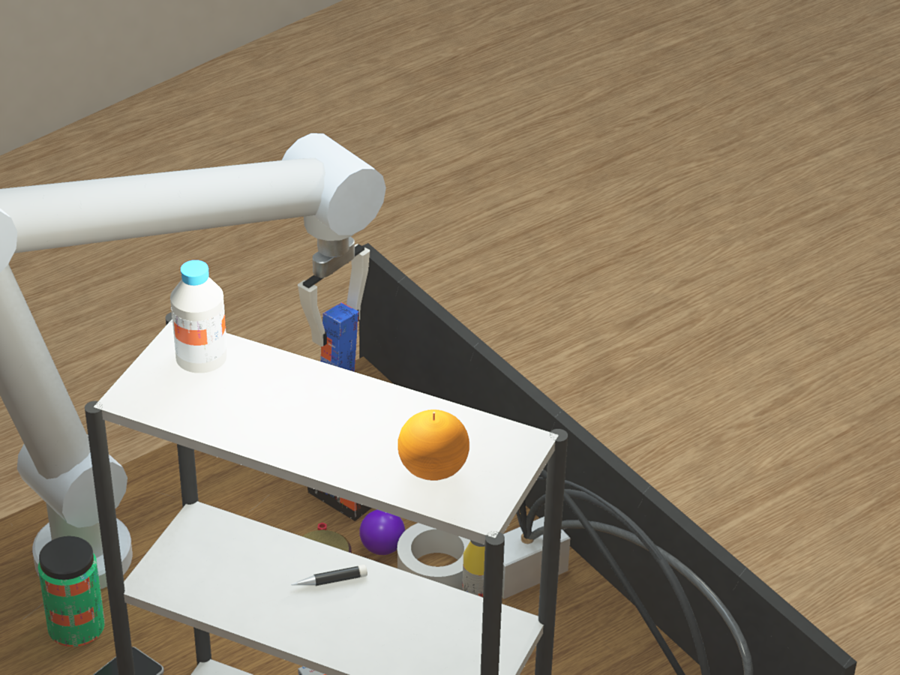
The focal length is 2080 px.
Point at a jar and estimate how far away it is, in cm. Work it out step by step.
Pixel: (70, 591)
Edges: (63, 536), (79, 646)
Size in the image = sqrt((79 - 63)^2 + (646 - 536)^2) = 111 px
Actual size ≈ 15.9 cm
Depth = focal length * actual size / size in the image = 2080 * 15.9 / 111 = 297.9 cm
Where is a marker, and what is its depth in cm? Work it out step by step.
Pixel: (334, 576)
Edges: (291, 584), (366, 570)
Size in the image = sqrt((366 - 291)^2 + (584 - 570)^2) = 76 px
Actual size ≈ 9.3 cm
Depth = focal length * actual size / size in the image = 2080 * 9.3 / 76 = 254.5 cm
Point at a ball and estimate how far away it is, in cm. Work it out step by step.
Pixel: (381, 532)
Edges: (361, 526), (398, 539)
Size in the image = sqrt((398 - 361)^2 + (539 - 526)^2) = 39 px
Actual size ≈ 5.7 cm
Depth = focal length * actual size / size in the image = 2080 * 5.7 / 39 = 304.0 cm
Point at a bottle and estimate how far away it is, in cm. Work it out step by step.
Pixel: (198, 320)
Edges: (171, 318), (223, 314)
Size in the image = sqrt((223 - 171)^2 + (318 - 314)^2) = 52 px
Actual size ≈ 5.8 cm
Depth = focal length * actual size / size in the image = 2080 * 5.8 / 52 = 232.0 cm
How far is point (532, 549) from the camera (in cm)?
292.1
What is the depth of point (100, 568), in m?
2.927
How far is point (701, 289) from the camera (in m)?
4.590
